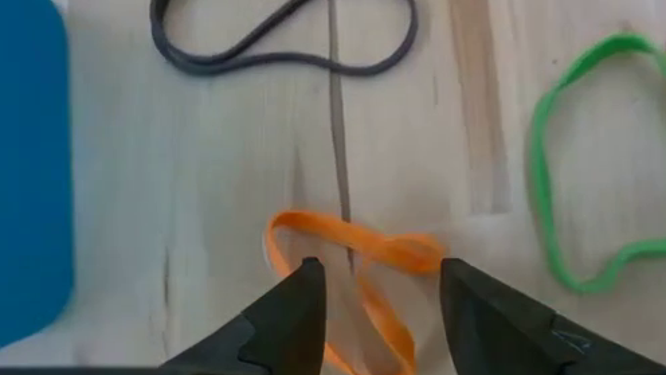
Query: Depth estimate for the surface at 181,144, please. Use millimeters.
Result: Approximately 132 millimeters
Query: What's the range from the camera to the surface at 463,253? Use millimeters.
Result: Approximately 116 millimeters
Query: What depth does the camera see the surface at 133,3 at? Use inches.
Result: Approximately 5.5 inches
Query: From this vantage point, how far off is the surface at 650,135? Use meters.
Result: Approximately 0.111 meters
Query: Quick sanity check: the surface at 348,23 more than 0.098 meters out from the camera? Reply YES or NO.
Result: YES
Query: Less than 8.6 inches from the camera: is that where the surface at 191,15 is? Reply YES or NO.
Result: YES
